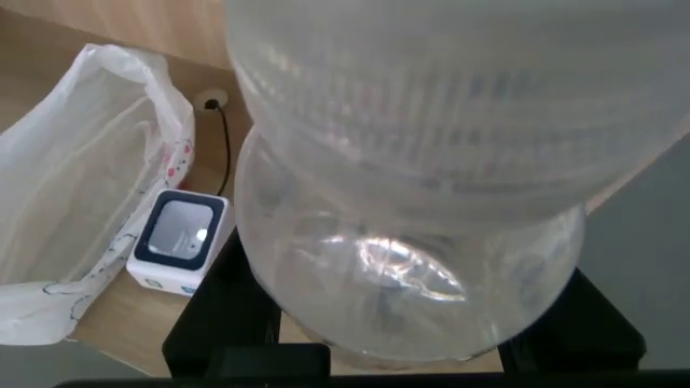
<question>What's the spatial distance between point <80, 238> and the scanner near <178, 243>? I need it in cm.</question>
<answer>approximately 16.8 cm</answer>
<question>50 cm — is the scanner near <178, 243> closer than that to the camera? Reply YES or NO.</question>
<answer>YES</answer>
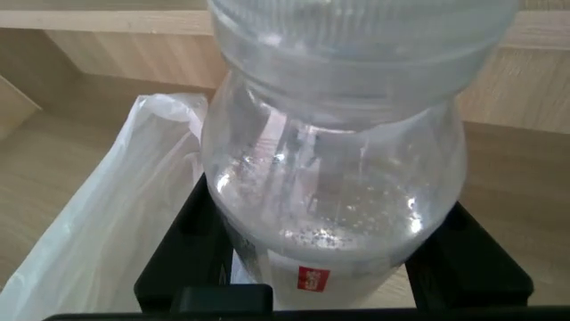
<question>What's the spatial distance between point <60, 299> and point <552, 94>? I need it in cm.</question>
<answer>approximately 72.3 cm</answer>
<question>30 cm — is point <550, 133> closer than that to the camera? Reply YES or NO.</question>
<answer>NO</answer>
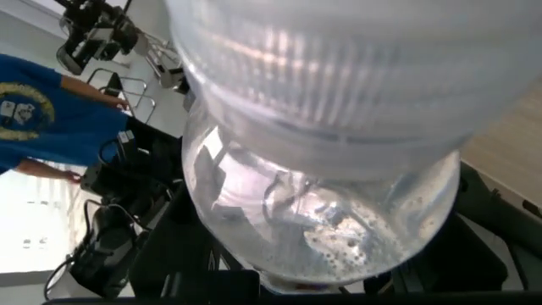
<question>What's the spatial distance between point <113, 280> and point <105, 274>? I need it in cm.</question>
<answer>approximately 2.5 cm</answer>
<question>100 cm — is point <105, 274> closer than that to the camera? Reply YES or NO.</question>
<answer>YES</answer>
